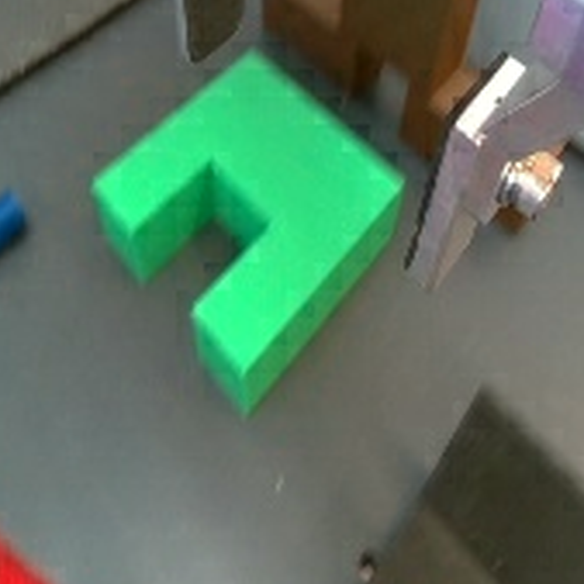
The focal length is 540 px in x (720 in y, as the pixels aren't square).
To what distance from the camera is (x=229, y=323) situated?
0.691ft

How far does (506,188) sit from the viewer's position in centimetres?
11.4

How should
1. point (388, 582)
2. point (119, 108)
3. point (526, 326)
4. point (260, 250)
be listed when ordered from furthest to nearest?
point (119, 108), point (526, 326), point (260, 250), point (388, 582)

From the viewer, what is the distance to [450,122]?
112 mm

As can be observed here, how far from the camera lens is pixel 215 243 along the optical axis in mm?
263

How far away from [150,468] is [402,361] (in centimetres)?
11.1

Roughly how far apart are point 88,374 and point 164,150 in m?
0.082

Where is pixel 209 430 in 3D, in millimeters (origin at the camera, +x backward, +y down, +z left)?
(-224, 42, 34)

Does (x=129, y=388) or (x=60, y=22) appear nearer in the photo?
(x=129, y=388)

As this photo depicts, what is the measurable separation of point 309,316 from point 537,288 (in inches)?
4.46

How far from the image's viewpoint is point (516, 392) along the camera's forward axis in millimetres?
236

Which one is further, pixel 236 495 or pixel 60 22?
pixel 60 22

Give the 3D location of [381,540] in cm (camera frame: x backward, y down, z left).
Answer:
(-21.0, 7.0, -3.4)

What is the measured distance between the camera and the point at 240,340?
208 mm

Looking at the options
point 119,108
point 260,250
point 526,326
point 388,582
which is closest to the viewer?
point 388,582

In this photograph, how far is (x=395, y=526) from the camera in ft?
0.694

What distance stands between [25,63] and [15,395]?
0.156m

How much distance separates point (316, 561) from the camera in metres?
0.205

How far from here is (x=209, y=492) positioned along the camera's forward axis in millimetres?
214

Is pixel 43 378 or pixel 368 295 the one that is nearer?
pixel 43 378

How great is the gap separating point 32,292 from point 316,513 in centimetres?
14.8

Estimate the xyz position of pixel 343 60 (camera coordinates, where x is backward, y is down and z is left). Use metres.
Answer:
(-0.296, -0.097, -0.029)

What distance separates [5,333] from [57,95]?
11.8cm
